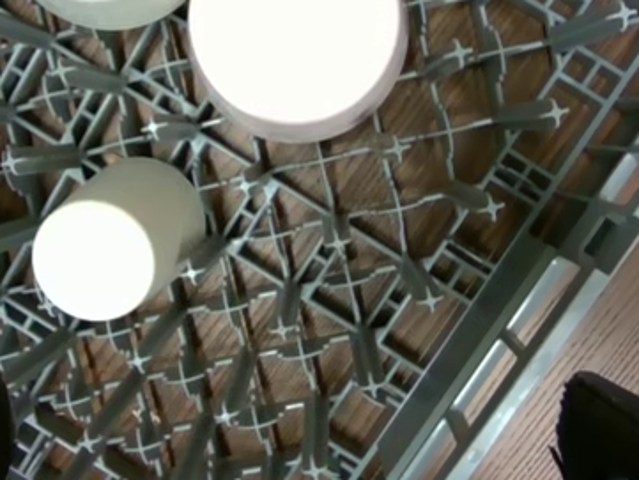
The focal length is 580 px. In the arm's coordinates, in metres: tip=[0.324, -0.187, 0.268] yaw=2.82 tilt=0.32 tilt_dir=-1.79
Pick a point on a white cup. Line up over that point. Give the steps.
White cup: at (117, 236)
Where the gripper would land: (300, 201)
Gap right in the image ≈ -0.081 m
Gap up in the image ≈ -0.004 m
Image right, in the arm's axes = (cos(yaw), sin(yaw)) = (cos(2.82), sin(2.82)) = (-0.949, 0.316)
Image up, in the arm's axes = (-sin(yaw), cos(yaw)) = (-0.316, -0.949)
Move = gap right × image right + gap up × image up = -0.081 × (-0.949, 0.316) + (-0.004) × (-0.316, -0.949) = (0.078, -0.022) m
New position = tip + move = (0.324, -0.187) + (0.078, -0.022) = (0.402, -0.209) m
Distance to move = √(0.078² + (-0.022)²) = 0.081 m
Lined up before the move (within 0.02 m)? 0.081 ≥ 0.02, so no
